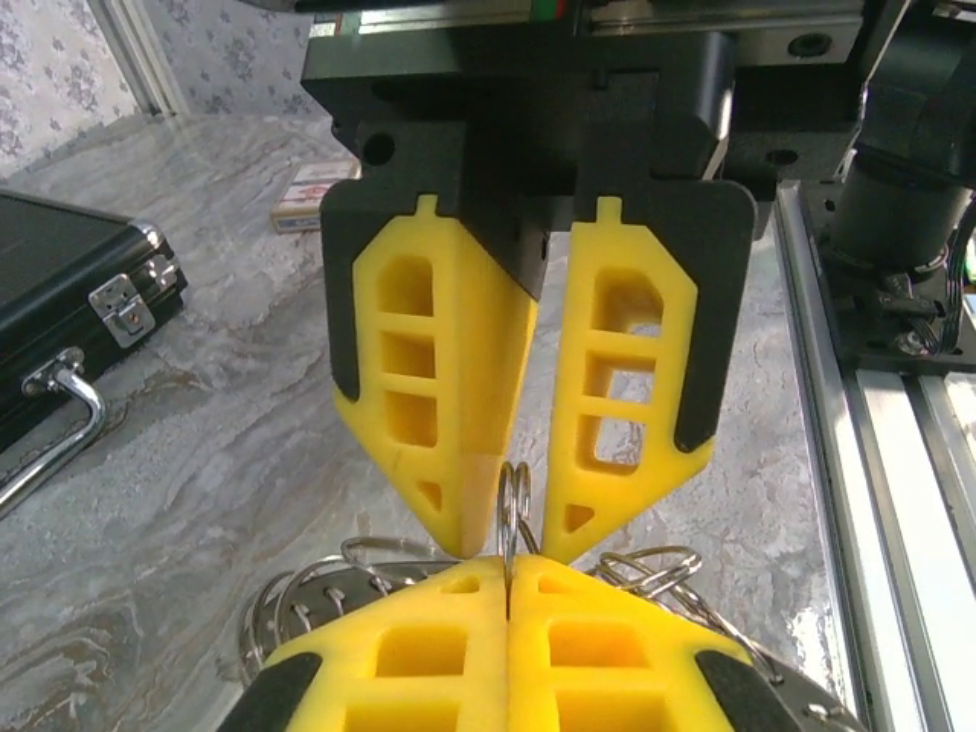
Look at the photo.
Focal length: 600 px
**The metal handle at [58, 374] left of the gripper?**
Yes

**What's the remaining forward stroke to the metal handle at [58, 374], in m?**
Around 0.220 m

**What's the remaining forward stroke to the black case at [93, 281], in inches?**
Around 10.1 in

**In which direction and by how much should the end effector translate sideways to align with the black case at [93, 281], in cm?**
Left: 23.5 cm

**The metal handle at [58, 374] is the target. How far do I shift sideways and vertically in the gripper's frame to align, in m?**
Left: 0.243 m, down: 0.072 m

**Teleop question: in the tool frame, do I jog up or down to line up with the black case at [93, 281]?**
Down

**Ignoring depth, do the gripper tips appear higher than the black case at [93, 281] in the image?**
No

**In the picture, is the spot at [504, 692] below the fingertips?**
Yes

